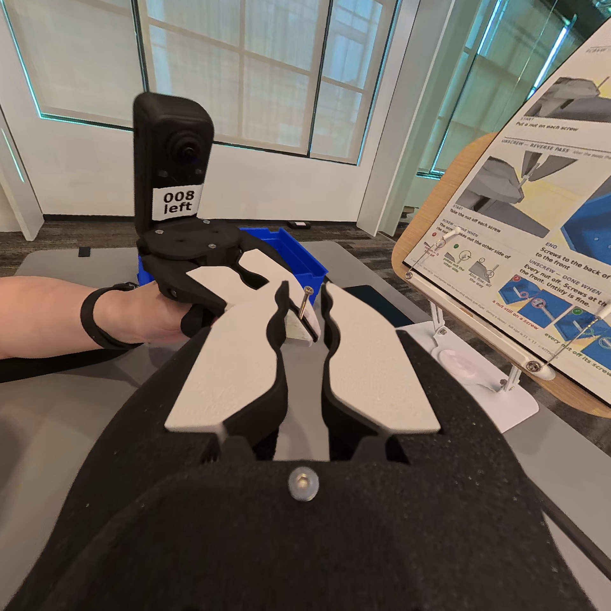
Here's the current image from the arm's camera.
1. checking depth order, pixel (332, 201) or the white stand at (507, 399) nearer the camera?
the white stand at (507, 399)
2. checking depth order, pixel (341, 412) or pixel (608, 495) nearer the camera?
pixel (341, 412)
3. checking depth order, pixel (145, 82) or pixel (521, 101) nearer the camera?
pixel (145, 82)
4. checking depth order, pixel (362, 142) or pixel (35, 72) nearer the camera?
pixel (35, 72)
